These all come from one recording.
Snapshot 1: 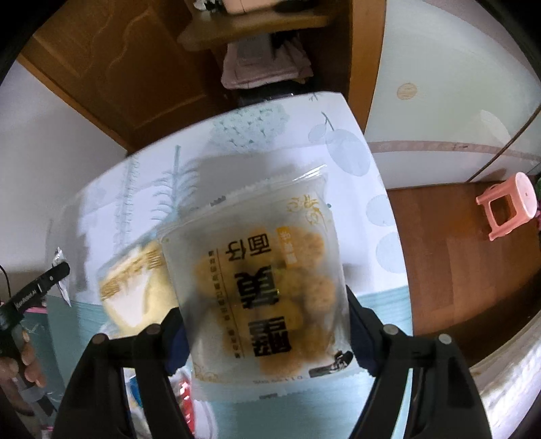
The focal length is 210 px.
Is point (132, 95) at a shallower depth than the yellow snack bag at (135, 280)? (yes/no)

No

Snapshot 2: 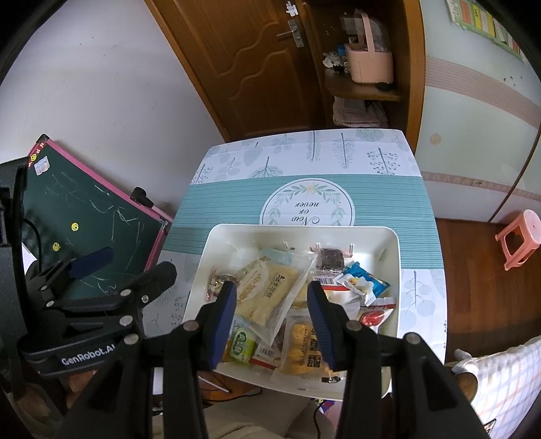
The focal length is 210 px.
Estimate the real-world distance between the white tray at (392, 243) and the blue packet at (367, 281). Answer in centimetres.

Close to 6.8 centimeters.

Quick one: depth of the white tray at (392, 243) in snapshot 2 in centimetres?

Estimated at 27.0 centimeters.

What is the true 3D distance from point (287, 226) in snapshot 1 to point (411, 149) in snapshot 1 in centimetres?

About 65.9 centimeters.

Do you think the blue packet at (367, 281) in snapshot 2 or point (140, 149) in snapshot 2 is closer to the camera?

Closer: the blue packet at (367, 281) in snapshot 2

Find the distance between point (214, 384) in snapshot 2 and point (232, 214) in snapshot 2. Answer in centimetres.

About 92.7 centimeters.

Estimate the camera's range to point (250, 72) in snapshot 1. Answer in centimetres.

Roughly 48.4 centimeters from the viewpoint.

